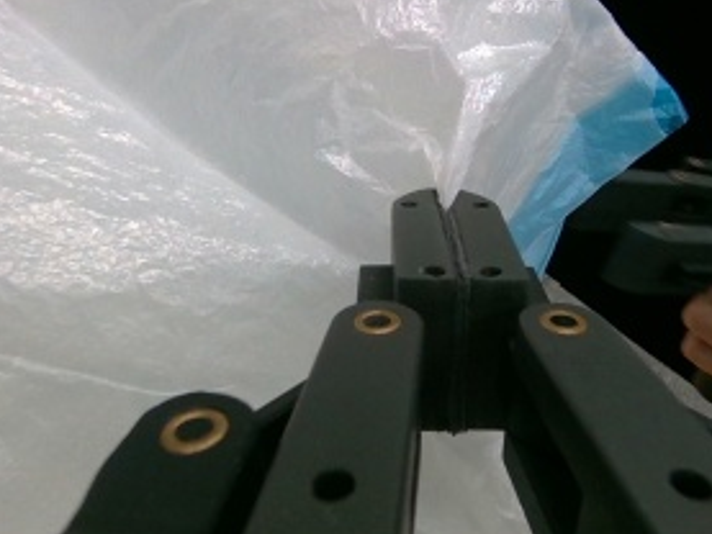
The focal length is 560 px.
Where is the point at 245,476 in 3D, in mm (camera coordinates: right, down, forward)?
(-11, 21, 57)

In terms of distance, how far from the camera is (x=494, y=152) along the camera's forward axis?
0.126 meters

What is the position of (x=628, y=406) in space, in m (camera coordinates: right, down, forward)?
(0.030, 0.015, 0.059)

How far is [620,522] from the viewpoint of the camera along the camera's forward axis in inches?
1.94

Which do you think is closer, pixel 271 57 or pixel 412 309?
pixel 412 309

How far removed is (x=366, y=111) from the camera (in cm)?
14.5

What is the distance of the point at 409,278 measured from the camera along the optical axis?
3.31 inches

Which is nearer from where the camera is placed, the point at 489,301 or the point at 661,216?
the point at 489,301

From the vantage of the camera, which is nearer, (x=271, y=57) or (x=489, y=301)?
(x=489, y=301)

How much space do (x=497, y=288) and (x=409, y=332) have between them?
0.018 meters

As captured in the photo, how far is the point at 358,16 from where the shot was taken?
0.486 feet

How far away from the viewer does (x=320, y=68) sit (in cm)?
15.4

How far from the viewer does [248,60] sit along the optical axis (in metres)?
0.167

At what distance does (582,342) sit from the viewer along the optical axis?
70 mm

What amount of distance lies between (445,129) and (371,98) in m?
0.025

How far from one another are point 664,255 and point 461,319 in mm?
134

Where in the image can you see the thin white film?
(183, 204)

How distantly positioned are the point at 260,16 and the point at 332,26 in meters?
0.026
